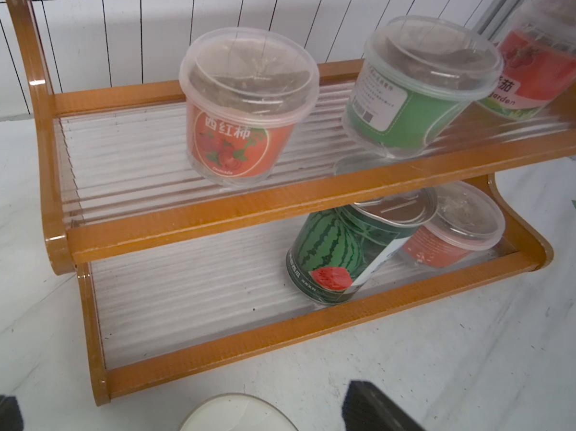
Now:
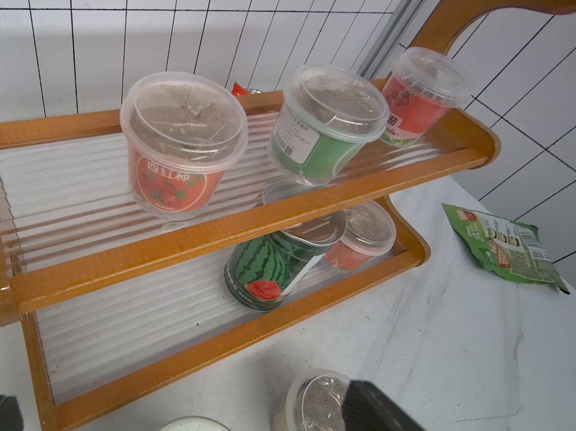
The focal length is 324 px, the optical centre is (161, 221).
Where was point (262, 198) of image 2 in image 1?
[334, 169]
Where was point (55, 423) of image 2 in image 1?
[106, 387]
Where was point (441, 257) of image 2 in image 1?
[569, 264]
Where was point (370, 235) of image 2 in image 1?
[470, 226]
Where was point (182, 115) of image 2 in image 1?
[245, 69]
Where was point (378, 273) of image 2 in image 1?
[478, 275]
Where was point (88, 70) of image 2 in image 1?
[154, 55]
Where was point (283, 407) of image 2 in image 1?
hidden
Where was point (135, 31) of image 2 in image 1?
[202, 13]
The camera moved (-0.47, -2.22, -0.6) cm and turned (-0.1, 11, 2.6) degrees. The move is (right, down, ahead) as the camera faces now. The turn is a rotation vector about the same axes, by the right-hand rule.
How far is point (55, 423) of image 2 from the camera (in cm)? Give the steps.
Match in image 1: (106, 387)
Lens distortion: small, but non-square pixels can throw off triangulation
Depth by eye ≈ 24.7 cm
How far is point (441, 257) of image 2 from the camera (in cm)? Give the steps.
Match in image 1: (569, 264)
Lens distortion: small
Corrected for the turn = (569, 264) rotated by (0.1, -11, -2.6) degrees = (439, 242)
Parallax in y = 242 − 257 = -15 px
Pixels from centre = 242 − 221 = 21 px
Depth = (focal length × move down − pixels from centre × move ahead) / parallax = (324 × (-2.22) − 21 × (-0.6)) / (-15) = (-719.28 − (-12.6)) / (-15) = -706.68 / (-15) = 47.1 cm
